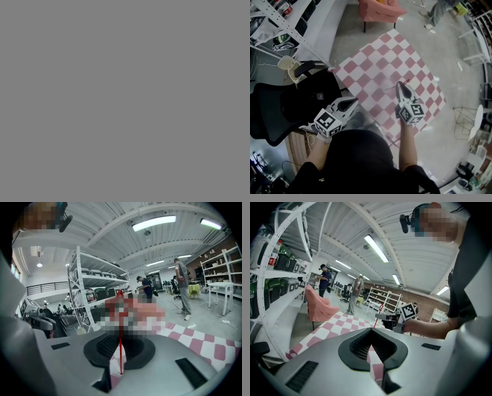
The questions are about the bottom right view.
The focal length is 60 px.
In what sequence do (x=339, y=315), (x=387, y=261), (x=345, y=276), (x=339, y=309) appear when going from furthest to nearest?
(x=345, y=276) > (x=339, y=309) > (x=387, y=261) > (x=339, y=315)

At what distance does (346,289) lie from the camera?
3.988m

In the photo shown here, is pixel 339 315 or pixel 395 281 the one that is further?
pixel 395 281

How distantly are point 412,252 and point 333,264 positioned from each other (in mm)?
6195

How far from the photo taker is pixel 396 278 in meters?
2.942

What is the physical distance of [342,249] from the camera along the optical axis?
7.028 feet

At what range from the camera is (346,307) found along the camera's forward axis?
3.041 meters

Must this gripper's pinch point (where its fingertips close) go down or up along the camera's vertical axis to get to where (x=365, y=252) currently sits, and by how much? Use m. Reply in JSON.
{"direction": "up", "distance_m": 2.307}

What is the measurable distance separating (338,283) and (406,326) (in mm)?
6109

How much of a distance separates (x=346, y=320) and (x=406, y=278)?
383.3 centimetres

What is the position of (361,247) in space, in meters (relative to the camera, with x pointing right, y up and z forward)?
(-0.418, 2.288, 2.028)

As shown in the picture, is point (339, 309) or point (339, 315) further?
point (339, 309)

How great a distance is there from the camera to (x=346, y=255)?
9.481 feet

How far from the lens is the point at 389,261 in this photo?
7.790 feet

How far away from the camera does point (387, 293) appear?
4.752 meters

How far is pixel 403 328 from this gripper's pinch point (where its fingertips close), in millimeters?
213

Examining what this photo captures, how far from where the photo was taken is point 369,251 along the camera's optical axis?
209.9cm

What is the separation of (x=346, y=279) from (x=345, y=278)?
0.228m

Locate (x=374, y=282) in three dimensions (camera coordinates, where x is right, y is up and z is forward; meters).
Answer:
(0.410, 1.623, 5.382)

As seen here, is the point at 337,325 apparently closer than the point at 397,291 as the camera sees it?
Yes

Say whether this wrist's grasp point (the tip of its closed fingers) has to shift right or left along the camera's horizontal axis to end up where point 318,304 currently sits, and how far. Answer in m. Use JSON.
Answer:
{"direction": "left", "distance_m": 0.885}

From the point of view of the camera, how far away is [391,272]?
325.0cm

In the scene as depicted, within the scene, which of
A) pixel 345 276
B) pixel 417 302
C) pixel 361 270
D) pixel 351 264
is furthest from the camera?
pixel 345 276

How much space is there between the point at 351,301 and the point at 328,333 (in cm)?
196.4

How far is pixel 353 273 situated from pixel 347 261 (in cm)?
147.2

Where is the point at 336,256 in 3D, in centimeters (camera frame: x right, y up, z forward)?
(-249.7, 315.4, 319.7)

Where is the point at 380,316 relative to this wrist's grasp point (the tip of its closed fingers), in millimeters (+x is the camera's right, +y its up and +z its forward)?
(40, -36, 167)
